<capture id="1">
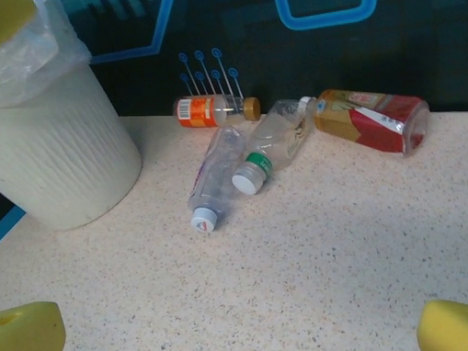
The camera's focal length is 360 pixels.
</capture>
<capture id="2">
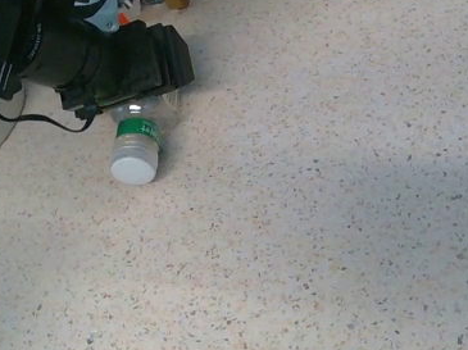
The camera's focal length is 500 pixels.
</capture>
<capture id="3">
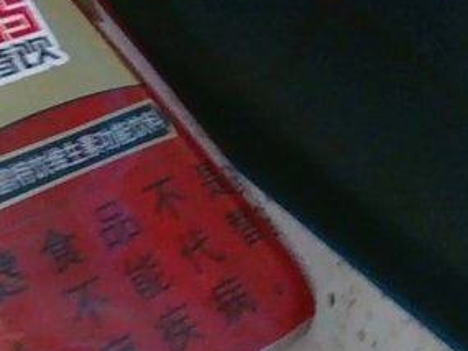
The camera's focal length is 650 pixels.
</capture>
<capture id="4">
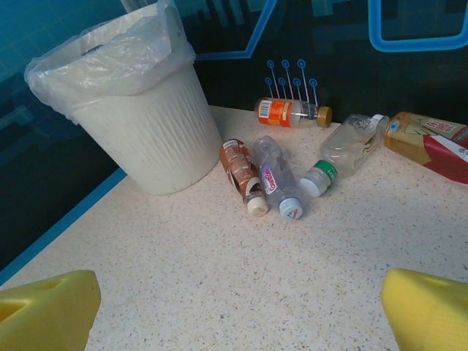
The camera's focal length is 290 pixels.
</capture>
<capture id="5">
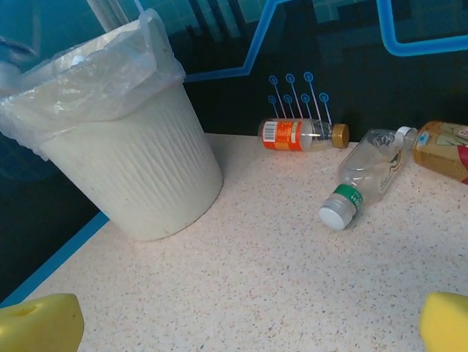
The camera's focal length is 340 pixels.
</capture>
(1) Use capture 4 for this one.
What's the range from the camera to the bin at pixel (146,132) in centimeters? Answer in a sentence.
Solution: The bin at pixel (146,132) sits 49.0 centimetres from the camera.
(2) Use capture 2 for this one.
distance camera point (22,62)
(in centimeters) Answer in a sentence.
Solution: By my estimate, point (22,62) is 32.2 centimetres from the camera.
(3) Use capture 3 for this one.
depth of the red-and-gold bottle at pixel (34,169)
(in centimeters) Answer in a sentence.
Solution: The red-and-gold bottle at pixel (34,169) is at a depth of 9.1 centimetres.
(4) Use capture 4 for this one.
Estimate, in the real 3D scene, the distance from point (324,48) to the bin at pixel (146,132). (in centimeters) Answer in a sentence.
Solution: Between point (324,48) and the bin at pixel (146,132), the distance is 34.0 centimetres.
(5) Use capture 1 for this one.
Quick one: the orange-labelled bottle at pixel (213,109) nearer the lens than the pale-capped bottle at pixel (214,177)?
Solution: nope
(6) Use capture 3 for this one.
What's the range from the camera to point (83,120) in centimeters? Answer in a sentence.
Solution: The photo places point (83,120) at a depth of 9.8 centimetres.
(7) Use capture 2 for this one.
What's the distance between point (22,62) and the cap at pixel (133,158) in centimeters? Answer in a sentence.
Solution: Between point (22,62) and the cap at pixel (133,158), the distance is 12.8 centimetres.
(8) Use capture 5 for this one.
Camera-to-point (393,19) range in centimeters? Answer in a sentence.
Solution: Relative to the camera, point (393,19) sits at a depth of 42.9 centimetres.
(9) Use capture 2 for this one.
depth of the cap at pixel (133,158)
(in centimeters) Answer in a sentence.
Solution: The cap at pixel (133,158) appears at a camera distance of 42.1 centimetres.
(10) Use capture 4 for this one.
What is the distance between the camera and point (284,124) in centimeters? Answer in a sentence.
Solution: Point (284,124) has a depth from the camera of 60.1 centimetres.
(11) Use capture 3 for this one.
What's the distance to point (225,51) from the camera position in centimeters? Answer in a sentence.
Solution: Along the camera's viewing axis, point (225,51) is 17.4 centimetres out.
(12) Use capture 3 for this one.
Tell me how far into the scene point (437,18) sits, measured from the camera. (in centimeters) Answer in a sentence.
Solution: Seen from the camera, point (437,18) lies at a depth of 13.9 centimetres.
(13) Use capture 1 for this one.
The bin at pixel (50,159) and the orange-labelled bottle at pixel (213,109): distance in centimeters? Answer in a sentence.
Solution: The orange-labelled bottle at pixel (213,109) lies at a distance from the bin at pixel (50,159) of about 27.6 centimetres.
